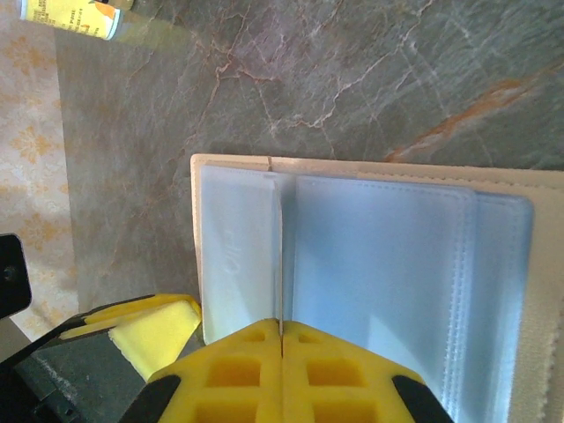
In camera coordinates, the surface at 413,147 has a depth of 97 millimetres.
Of the surface at 176,338 and the holder near 352,167, the lower depth value goes to the holder near 352,167.
Between the surface at 325,114 and the surface at 249,113, the lens is nearest to the surface at 325,114.
